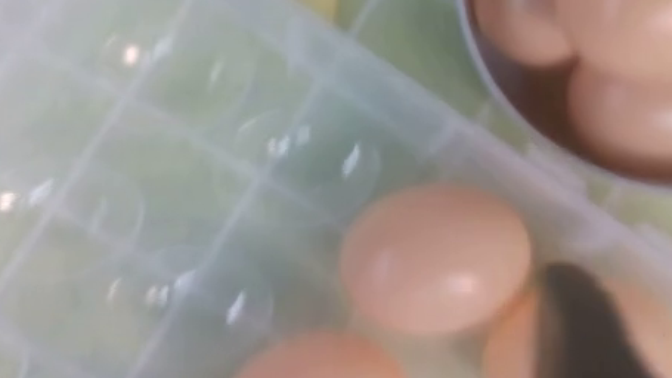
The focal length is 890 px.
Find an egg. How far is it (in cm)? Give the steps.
Location: (436, 257)
Edges: (340, 259), (529, 259)
Apparent span = 529 − 340 = 189 px
Actual span ≈ 5.1 cm
Distance from the camera = focal length × actual span / apparent span = 890 × 5.1 / 189 = 24.0 cm
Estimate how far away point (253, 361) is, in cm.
24.4
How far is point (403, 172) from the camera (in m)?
0.270
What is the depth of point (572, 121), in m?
0.253
